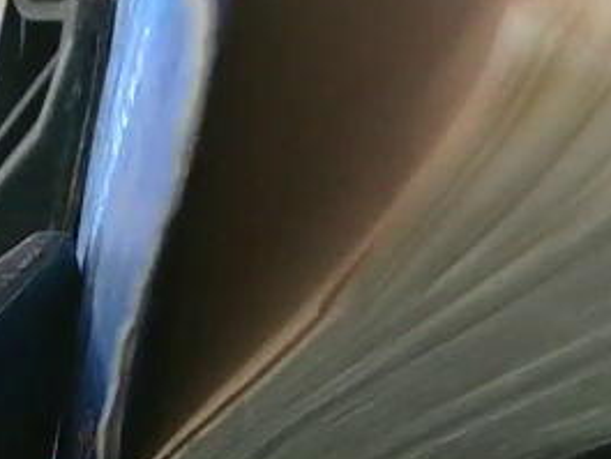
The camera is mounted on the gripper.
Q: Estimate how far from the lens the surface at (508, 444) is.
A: 8.4 centimetres
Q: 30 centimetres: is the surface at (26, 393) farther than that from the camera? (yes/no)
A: No
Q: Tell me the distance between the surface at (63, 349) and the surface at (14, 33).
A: 15.5 centimetres
